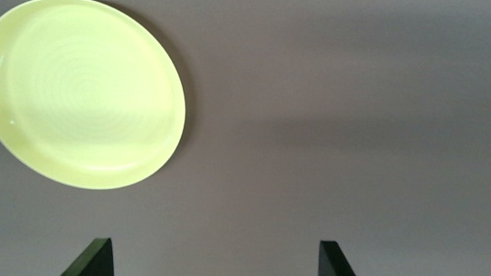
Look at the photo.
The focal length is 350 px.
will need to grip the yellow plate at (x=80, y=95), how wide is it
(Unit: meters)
0.187 m
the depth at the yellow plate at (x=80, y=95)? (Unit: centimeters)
32.8 cm
